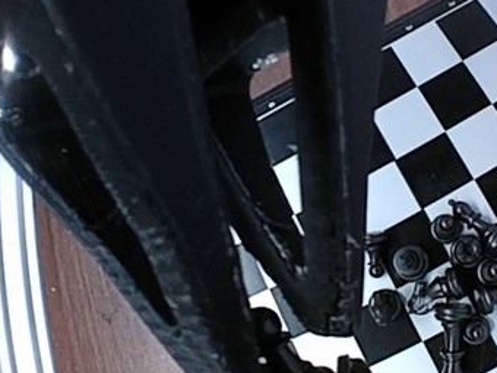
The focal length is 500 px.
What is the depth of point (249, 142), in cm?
11.3
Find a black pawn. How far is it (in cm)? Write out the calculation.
Position in the image: (411, 261)
Edge pixels: (392, 264), (429, 264)
Apparent span = 429 - 392 = 37 px
Actual span: about 1.9 cm
Distance = focal length * actual span / apparent span = 500 * 1.9 / 37 = 25.7 cm
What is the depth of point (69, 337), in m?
0.308
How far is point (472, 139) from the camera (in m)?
0.262
